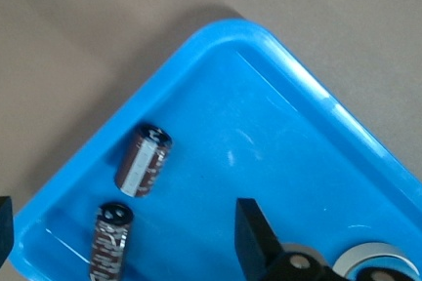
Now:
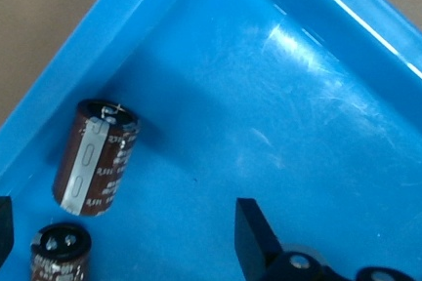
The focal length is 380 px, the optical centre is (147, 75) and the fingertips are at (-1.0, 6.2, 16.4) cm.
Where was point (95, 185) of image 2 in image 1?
[144, 178]
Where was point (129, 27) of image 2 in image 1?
[171, 89]
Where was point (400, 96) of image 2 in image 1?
[328, 132]
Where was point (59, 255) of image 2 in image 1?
[115, 221]
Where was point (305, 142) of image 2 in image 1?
[272, 156]
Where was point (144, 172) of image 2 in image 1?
[171, 171]
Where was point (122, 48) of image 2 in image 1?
[166, 98]
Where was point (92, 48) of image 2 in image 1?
[151, 99]
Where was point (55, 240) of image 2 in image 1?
[110, 213]
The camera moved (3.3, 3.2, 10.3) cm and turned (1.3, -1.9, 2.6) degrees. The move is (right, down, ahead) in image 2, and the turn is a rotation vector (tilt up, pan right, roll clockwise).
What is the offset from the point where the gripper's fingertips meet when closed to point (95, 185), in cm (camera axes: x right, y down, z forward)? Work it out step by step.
Match in image 1: (144, 178)
Lens distortion: small
With the camera's turn undone = (144, 178) rotated by (-1.3, 1.9, -2.6) degrees = (162, 187)
Shift in x = 162 - 95 = 67 px
Pixels from centre = 162 - 147 = 15 px
Depth = (focal length * move right - pixels from centre * move ahead) / shift = (380 * 3.3 - 15 * 10.3) / 67 = (1254 - 154.5) / 67 = 1099.5 / 67 = 16.4 cm
Right of the camera = (x - centre x) * depth / focal length = (95 - 147) * 16.4 / 380 = -2.2 cm
Down from the camera = (y - centre y) * depth / focal length = (185 - 75) * 16.4 / 380 = 4.7 cm
From the fingertips = (right, down, depth) - fingertips = (-2.2, 4.7, 16.4) - (-1.0, 6.2, 16.4) = (-1.2, -1.5, 0.0) cm
Between the fingers? maybe
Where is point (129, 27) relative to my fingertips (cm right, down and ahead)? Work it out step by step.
Match in image 1: (171, 89)
Lens distortion: small
With the camera's turn undone = (171, 89) rotated by (-1.3, 1.9, -2.6) degrees = (185, 96)
Shift in y = 96 - 27 = 69 px
Pixels from centre = 96 - 75 = 21 px
Depth = (focal length * move down - pixels from centre * move ahead) / shift = (380 * 3.2 - 21 * 10.3) / 69 = (1216 - 216.3) / 69 = 999.7 / 69 = 14.5 cm
Right of the camera = (x - centre x) * depth / focal length = (129 - 147) * 14.5 / 380 = -0.7 cm
Down from the camera = (y - centre y) * depth / focal length = (27 - 75) * 14.5 / 380 = -1.8 cm
From the fingertips = (right, down, depth) - fingertips = (-0.7, -1.8, 14.5) - (-1.0, 6.2, 16.4) = (0.3, -8.0, -1.9) cm
Between the fingers? no
